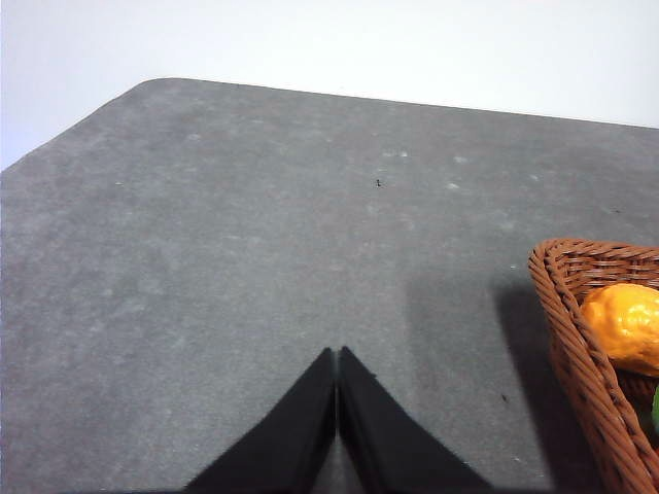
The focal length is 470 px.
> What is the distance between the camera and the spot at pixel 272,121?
Approx. 61.0 centimetres
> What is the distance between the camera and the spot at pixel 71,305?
Approx. 29.8 centimetres
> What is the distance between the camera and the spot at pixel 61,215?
Approx. 38.1 centimetres
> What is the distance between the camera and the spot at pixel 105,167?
Approx. 45.7 centimetres
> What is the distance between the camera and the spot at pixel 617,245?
Approx. 29.2 centimetres
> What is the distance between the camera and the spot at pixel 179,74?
Approx. 71.9 centimetres
